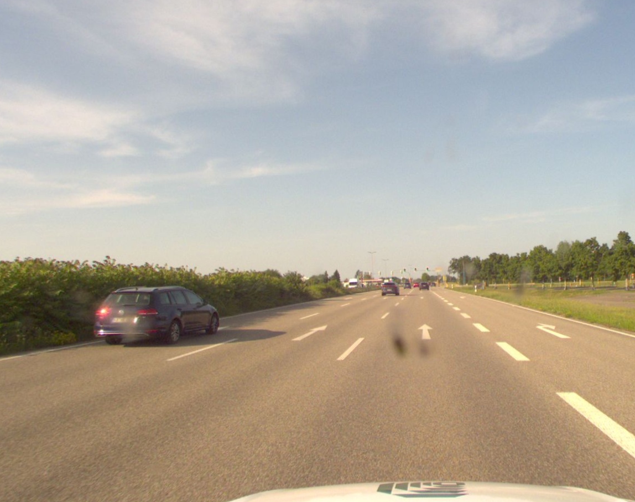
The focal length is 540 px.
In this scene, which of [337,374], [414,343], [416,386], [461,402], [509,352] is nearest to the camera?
[461,402]

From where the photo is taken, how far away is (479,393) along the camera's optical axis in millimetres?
6875

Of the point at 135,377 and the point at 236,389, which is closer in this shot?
the point at 236,389

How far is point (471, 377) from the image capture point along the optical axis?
26.3 ft

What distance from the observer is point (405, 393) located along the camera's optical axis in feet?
23.5

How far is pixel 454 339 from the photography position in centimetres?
1354

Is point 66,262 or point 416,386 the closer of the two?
point 416,386

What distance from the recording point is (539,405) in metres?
6.02

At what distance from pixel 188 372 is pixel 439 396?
4.86m

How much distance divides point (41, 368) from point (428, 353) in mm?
7355

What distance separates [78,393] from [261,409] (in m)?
3.13

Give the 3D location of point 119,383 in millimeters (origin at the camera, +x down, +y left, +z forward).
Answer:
(2075, 3001, 9072)

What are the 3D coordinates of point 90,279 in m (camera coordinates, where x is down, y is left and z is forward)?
(0.88, 6.60, 17.73)

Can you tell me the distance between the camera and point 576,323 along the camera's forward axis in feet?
55.9

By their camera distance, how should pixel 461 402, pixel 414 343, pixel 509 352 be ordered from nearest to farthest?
pixel 461 402 → pixel 509 352 → pixel 414 343

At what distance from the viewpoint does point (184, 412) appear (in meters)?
6.69

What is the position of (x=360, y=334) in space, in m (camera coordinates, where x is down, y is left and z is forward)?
(2.42, -1.37, 15.71)

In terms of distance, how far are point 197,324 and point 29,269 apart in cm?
438

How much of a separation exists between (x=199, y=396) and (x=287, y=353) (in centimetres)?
439

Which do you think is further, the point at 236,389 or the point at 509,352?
the point at 509,352

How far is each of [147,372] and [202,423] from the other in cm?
419

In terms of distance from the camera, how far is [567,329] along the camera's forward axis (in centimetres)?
1540

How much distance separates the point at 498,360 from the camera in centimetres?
965
